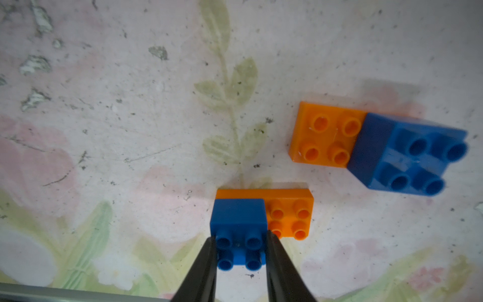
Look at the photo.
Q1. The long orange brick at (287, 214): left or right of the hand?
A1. Right

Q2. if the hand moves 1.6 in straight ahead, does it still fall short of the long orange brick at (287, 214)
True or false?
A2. False

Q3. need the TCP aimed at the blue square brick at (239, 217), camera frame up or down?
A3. Up

